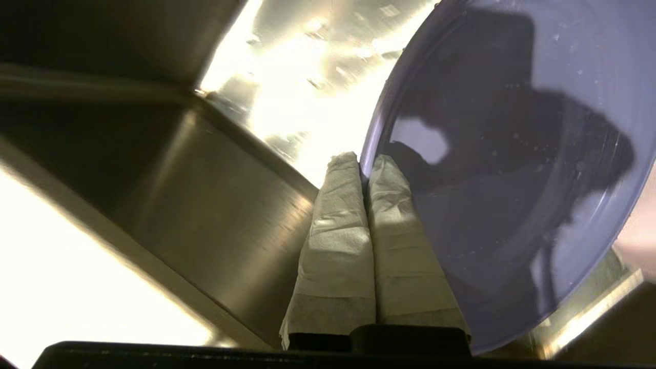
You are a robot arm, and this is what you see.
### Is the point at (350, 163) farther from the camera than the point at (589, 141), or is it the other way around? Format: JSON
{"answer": "point at (589, 141)"}

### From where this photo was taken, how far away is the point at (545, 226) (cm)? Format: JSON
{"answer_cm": 19}

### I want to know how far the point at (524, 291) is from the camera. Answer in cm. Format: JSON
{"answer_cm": 18}

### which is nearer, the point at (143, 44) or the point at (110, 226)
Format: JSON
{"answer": "point at (110, 226)"}

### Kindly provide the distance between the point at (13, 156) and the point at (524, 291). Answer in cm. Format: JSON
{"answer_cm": 28}

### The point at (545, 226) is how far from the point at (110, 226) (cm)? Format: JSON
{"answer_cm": 24}

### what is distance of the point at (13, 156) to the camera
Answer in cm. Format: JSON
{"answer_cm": 17}

